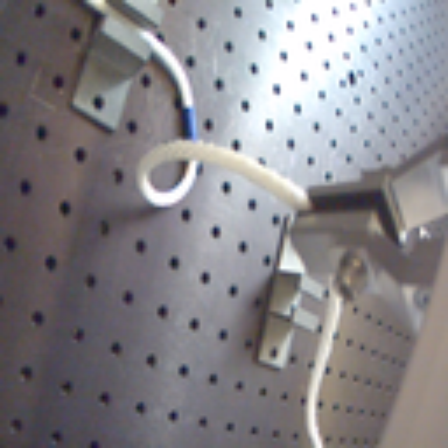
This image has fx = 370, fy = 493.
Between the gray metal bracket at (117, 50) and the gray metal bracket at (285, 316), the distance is 6.9 inches.
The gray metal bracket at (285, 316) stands 1.1 inches high.
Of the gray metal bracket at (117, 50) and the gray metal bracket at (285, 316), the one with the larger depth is the gray metal bracket at (285, 316).
